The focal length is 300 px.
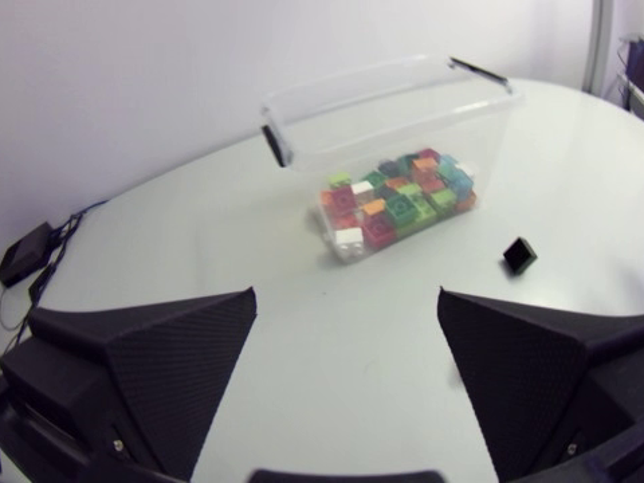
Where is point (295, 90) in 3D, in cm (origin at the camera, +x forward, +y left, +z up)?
(35.5, 3.6, 19.2)

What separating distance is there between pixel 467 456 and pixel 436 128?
30.6 centimetres

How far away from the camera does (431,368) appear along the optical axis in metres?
0.272

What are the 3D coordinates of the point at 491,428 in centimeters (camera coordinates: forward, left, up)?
(6.4, -4.6, -5.4)

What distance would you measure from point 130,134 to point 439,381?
733 mm

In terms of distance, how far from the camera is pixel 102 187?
61.6 centimetres

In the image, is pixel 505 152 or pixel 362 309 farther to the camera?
pixel 505 152

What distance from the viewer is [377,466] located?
218 millimetres

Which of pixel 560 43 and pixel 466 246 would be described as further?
pixel 560 43

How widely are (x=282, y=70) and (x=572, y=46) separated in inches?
46.24

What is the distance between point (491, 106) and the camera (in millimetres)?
250

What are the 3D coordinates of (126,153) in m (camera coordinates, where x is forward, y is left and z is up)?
(0.590, 0.466, 0.195)

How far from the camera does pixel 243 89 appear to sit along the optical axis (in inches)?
23.36

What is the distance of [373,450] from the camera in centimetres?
23.0

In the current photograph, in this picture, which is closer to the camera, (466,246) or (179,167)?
(466,246)

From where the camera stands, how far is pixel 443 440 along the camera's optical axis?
22.0 centimetres

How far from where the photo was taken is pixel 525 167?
0.435m

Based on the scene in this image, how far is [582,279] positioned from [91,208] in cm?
101.2

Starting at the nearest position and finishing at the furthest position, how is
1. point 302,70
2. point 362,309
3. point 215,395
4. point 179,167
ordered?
point 215,395 → point 362,309 → point 302,70 → point 179,167

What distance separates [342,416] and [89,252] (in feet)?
1.930

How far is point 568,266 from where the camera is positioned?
0.981 ft

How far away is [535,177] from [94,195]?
3.198 feet

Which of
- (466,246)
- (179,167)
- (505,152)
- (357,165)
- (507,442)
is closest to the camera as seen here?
(507,442)
